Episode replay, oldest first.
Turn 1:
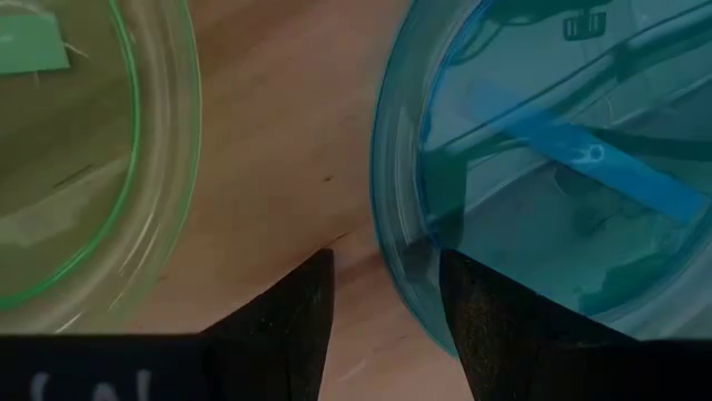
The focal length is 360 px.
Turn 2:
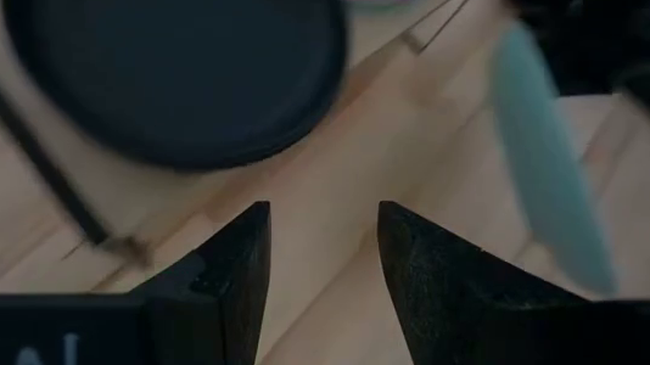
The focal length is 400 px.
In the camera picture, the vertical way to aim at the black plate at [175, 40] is up.
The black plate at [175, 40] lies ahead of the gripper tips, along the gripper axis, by 14.8 centimeters.
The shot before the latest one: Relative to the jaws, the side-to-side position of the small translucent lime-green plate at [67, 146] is 8.1 centimeters left.
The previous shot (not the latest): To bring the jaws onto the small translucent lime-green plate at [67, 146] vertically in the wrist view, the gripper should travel 3.9 centimeters up.
